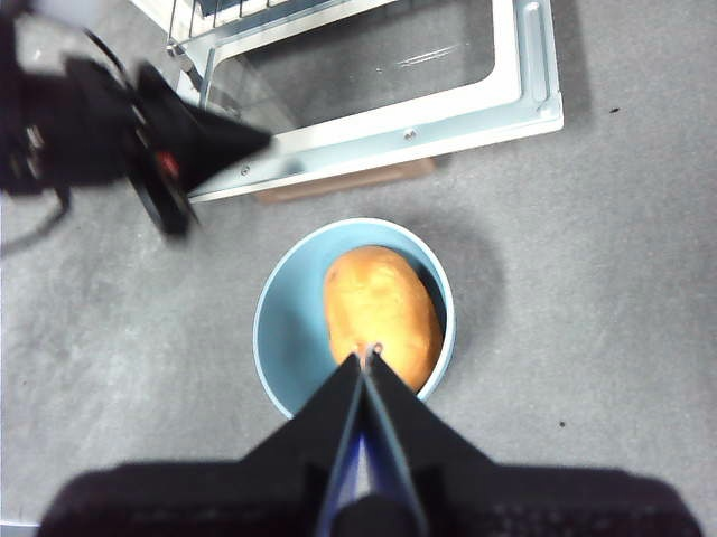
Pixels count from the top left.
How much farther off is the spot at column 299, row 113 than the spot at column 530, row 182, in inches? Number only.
4

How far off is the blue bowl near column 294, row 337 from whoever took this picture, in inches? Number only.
12

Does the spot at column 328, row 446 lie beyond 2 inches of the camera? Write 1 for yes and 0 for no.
1

